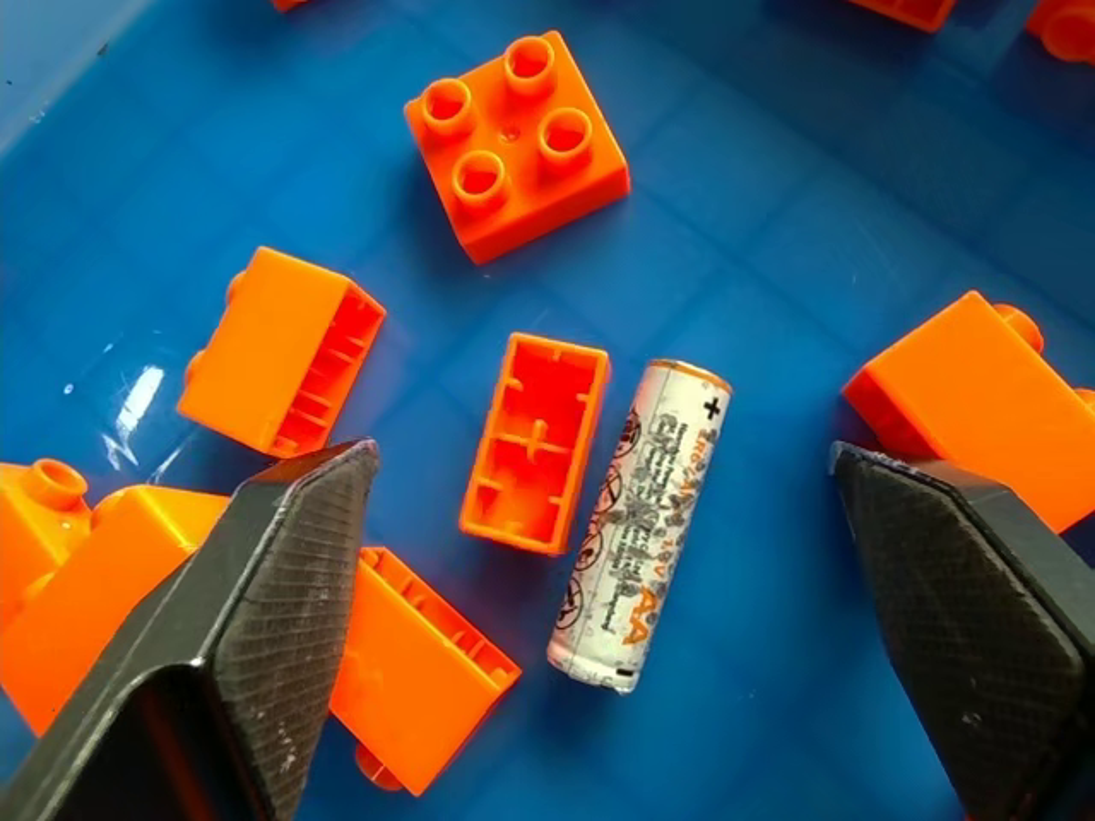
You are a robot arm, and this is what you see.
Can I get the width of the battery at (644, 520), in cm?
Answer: 1.3 cm
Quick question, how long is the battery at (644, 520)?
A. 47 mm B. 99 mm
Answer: A
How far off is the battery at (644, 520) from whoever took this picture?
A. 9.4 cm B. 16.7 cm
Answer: A
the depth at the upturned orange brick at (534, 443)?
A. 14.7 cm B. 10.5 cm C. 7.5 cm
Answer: B
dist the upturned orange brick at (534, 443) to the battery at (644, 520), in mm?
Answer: 21 mm
